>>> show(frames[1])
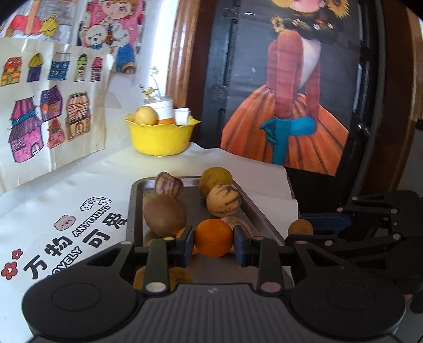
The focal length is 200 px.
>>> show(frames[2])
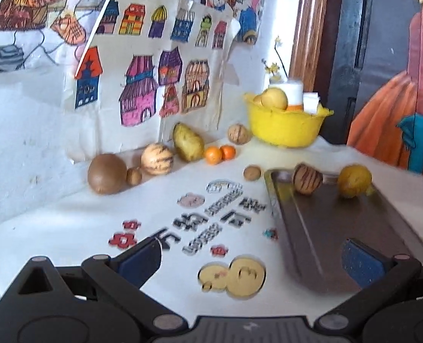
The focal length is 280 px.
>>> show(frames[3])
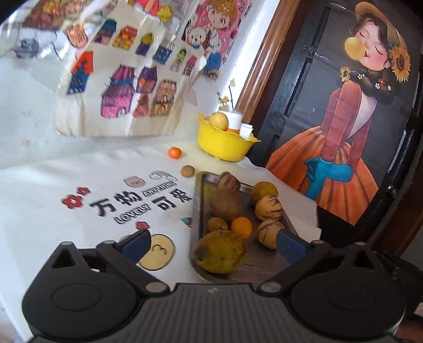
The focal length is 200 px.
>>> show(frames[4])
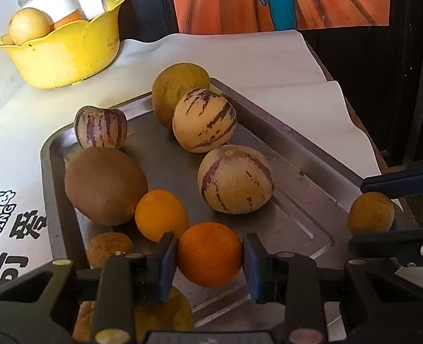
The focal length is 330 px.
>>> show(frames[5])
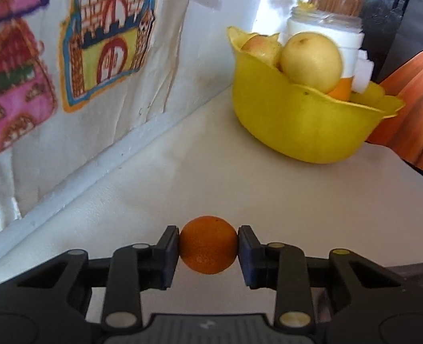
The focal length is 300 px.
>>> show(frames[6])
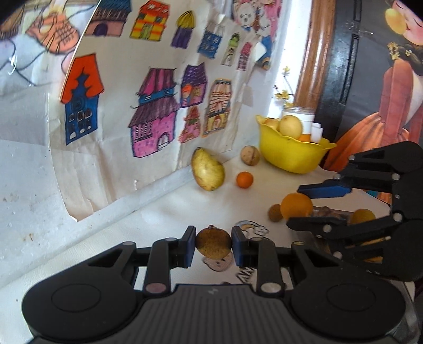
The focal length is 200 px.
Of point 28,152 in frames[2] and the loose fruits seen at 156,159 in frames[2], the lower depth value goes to point 28,152 in frames[2].
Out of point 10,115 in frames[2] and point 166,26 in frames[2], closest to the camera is point 10,115 in frames[2].
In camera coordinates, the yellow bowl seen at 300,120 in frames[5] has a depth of 10.4 in.
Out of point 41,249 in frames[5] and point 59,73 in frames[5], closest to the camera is point 59,73 in frames[5].
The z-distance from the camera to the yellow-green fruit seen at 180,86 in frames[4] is 11.5 in.
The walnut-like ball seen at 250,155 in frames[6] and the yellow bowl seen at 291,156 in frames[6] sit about 3.7 in from each other.
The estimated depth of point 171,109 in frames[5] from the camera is 11.4 in.
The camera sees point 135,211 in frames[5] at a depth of 8.3 in.
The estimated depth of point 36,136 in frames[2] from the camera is 11.8 in.
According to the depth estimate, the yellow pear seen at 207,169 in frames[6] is 12.2 in from the camera.
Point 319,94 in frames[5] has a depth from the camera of 9.0 in.
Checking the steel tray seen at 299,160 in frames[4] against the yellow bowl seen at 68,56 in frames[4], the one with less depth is the steel tray.
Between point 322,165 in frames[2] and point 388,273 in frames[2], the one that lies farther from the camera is point 322,165 in frames[2].
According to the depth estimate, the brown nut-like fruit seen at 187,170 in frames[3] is 16.2 in from the camera.
